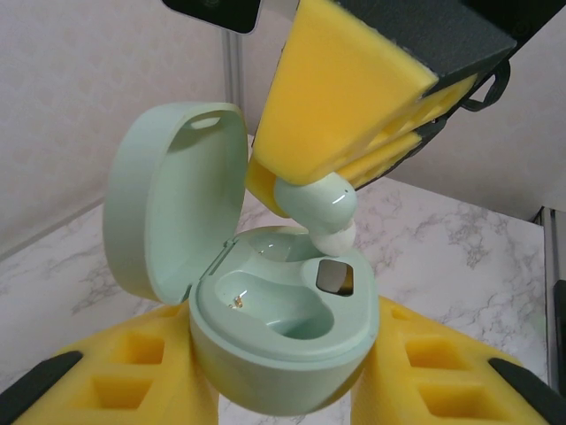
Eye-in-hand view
Tell me whether pixel (499, 290) is closer to the camera than pixel (111, 139). (yes/no) -> Yes
I need to know which is nearer the camera, pixel (117, 36) or the open mint-green charging case at pixel (283, 350). Answer in a sentence. -> Pretty sure it's the open mint-green charging case at pixel (283, 350).
Do you think pixel (420, 339) or pixel (271, 38) is closer to the camera? Answer in a sentence. -> Pixel (420, 339) is closer to the camera.
So how far away from us is pixel (339, 65) in this picture? Answer in millimetres. Tell me briefly. -> 69 mm from the camera.
Is pixel (387, 374) nearer than 130 mm to the camera or not? (yes/no) -> Yes
What's the straight distance from pixel (499, 290) over to pixel (111, 139)? Answer in millimetres. Tell me briefly. -> Approximately 693 mm.
